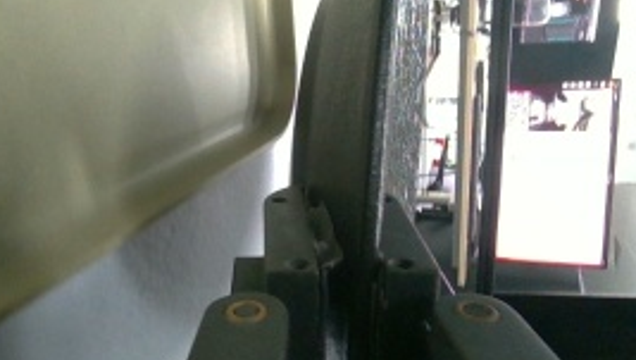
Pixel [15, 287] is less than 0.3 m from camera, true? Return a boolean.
True
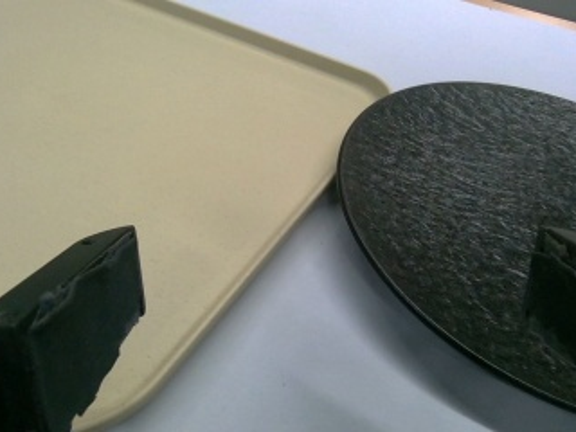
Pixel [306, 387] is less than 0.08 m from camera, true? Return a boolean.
False
